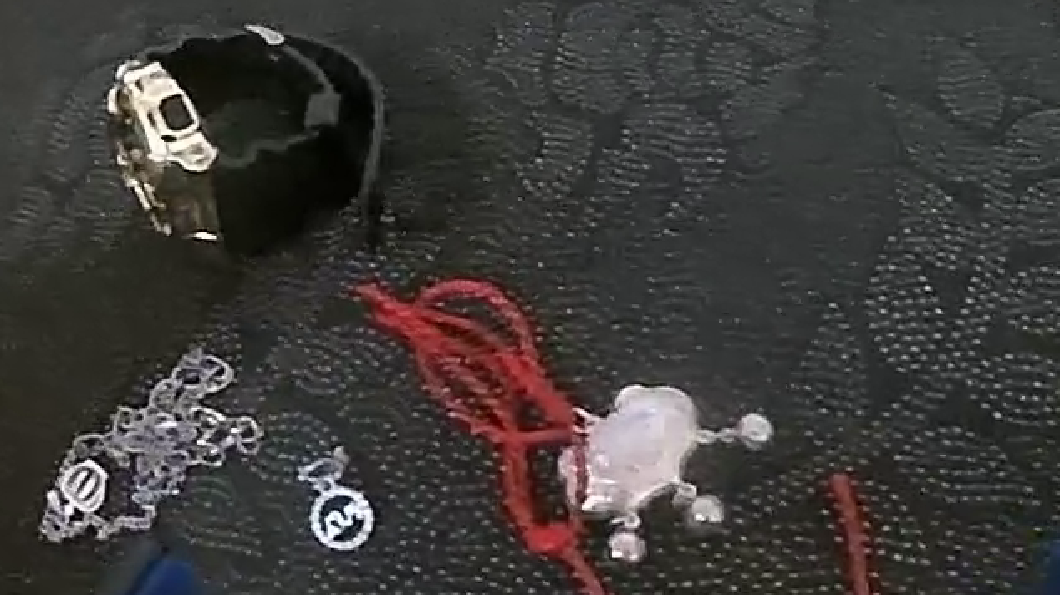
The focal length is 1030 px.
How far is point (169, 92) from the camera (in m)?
0.225
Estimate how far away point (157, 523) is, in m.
0.213
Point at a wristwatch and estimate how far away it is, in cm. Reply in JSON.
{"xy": [249, 136], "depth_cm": 23.3}
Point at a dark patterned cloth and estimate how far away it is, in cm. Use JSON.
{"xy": [982, 136], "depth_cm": 25.3}
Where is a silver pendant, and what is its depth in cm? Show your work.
Position in the image: (629, 460)
Edge pixels: (606, 550), (691, 398)
Span in the image = sqrt((691 - 606)^2 + (550 - 398)^2) = 174 px
Actual span: about 3.6 cm
Depth = focal length * actual span / span in the image = 1030 * 3.6 / 174 = 21.3 cm
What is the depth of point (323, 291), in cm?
24.4
